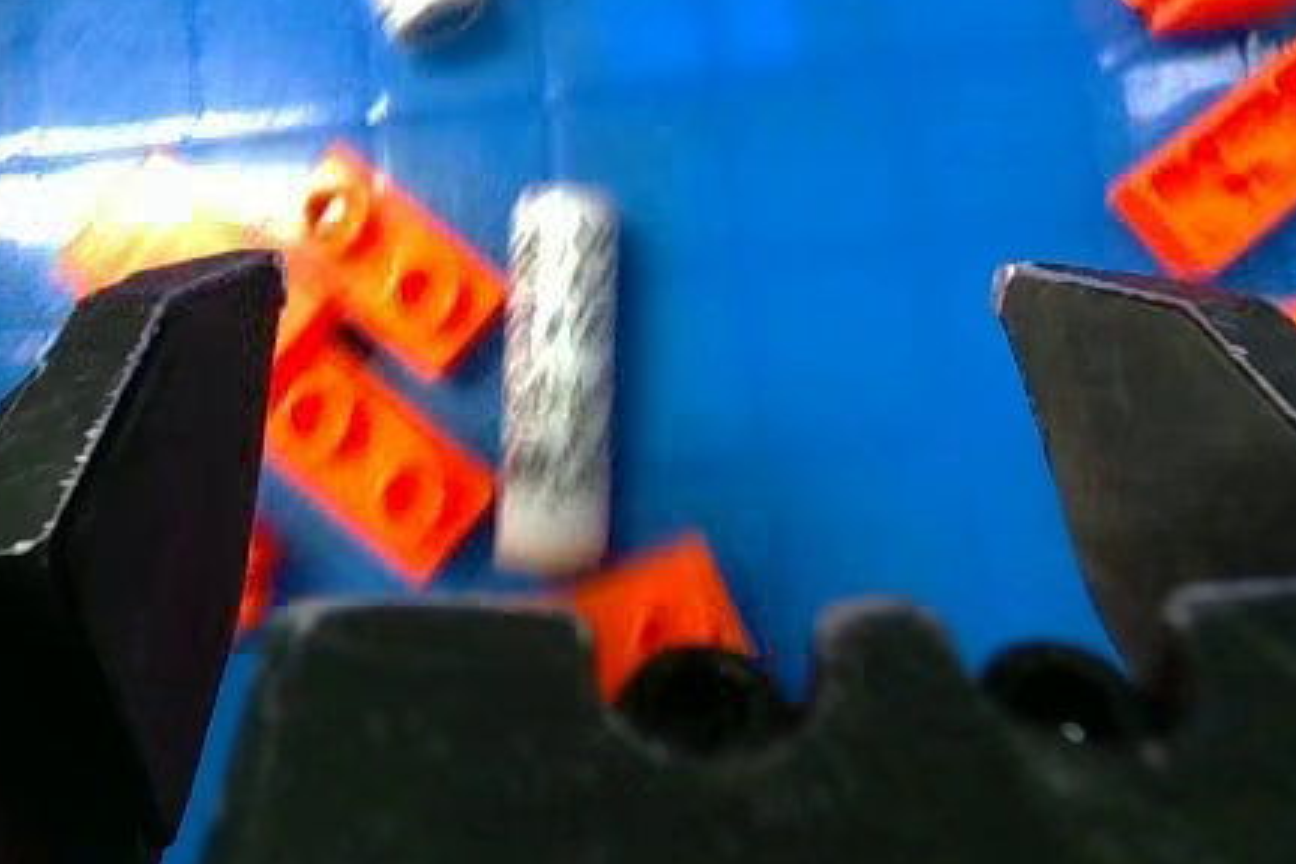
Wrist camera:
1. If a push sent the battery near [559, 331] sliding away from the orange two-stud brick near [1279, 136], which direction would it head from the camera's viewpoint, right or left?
Left
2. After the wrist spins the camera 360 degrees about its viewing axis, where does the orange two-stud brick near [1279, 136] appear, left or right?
Right
